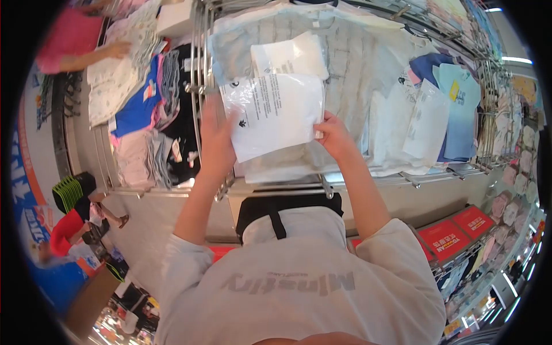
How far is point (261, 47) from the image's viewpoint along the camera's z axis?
495 millimetres

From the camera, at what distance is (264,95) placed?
1.166 ft

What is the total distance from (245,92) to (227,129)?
85 mm

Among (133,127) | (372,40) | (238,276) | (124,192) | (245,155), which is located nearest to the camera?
(238,276)

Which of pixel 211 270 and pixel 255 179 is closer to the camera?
pixel 211 270

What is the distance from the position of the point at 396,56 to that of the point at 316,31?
0.316m

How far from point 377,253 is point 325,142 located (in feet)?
0.976

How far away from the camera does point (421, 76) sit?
0.479 metres

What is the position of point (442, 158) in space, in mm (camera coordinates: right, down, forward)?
(749, -52, 567)

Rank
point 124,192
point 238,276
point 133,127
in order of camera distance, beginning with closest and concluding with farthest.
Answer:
point 238,276, point 133,127, point 124,192

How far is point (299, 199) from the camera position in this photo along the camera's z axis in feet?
2.068

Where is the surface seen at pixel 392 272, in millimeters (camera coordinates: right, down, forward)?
(183, 171, 211)

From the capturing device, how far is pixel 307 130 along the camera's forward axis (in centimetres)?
41.0

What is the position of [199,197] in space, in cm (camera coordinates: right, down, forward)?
(-17.7, 6.2, 34.5)

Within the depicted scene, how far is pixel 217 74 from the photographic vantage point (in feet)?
1.718

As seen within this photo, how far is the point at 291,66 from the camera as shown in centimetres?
52.4

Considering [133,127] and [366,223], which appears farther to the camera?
[133,127]

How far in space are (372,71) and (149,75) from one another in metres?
0.795

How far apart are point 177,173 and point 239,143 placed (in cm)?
39.9

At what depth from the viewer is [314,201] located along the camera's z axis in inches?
24.25

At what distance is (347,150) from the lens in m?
0.402

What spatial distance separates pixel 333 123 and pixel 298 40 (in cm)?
32.5
